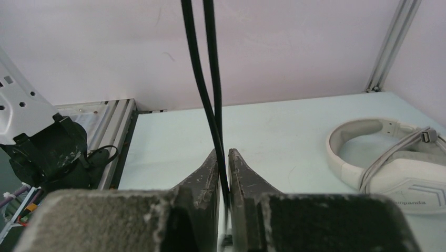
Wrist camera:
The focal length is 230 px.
Compute the distance along the gripper's forward axis from the finger tips to the white headphones near (390,163). In inches, please.
3.2 inches.
left shift needed to align gripper with the white headphones near (390,163)? Write 1 for yes and 0 for no.
0
